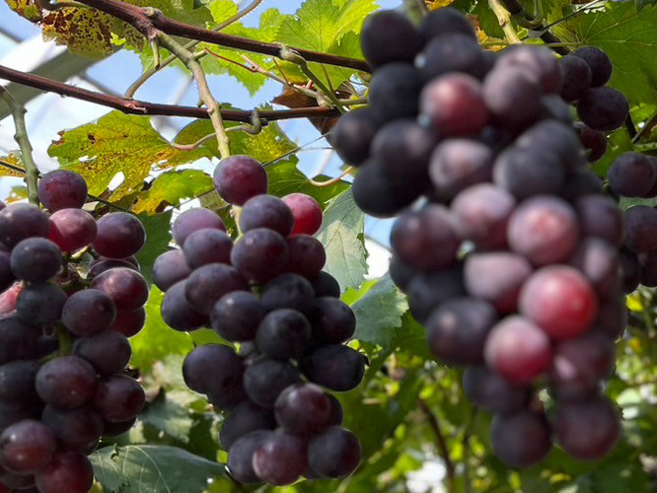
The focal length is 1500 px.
Is the dark purple grape near [460, 330] more than 0.01 m wide, edge to edge? (Y/N)
Y

Distance between the grape bunch hanging near [510, 222] and the dark purple grape near [460, 330] please
(in m)
0.044 m

